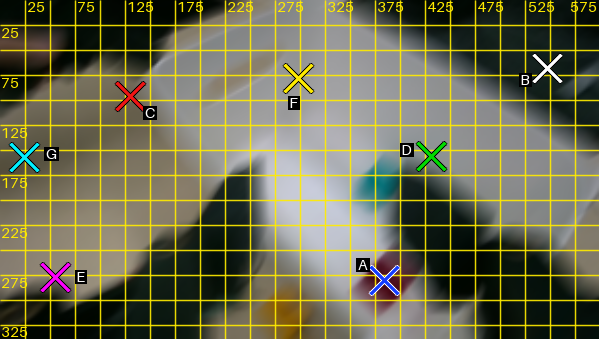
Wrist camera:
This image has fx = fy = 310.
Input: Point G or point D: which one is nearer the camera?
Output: point D
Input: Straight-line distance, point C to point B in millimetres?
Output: 1823
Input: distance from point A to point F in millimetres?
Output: 220
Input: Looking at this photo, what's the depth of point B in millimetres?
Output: 1473
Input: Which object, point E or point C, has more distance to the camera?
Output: point C
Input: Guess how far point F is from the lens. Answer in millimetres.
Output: 335
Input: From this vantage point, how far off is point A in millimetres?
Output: 260
